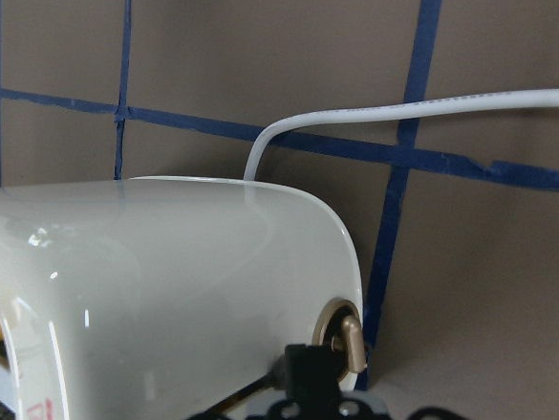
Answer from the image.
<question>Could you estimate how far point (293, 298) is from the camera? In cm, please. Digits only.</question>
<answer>18.3</answer>
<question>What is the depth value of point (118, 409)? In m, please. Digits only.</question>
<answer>0.123</answer>
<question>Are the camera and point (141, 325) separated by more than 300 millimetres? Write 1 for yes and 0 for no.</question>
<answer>0</answer>
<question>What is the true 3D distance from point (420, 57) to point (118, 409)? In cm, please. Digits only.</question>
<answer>19.3</answer>
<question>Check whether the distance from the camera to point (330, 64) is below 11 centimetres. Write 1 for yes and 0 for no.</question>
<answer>0</answer>
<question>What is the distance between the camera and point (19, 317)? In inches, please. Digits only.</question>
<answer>5.2</answer>
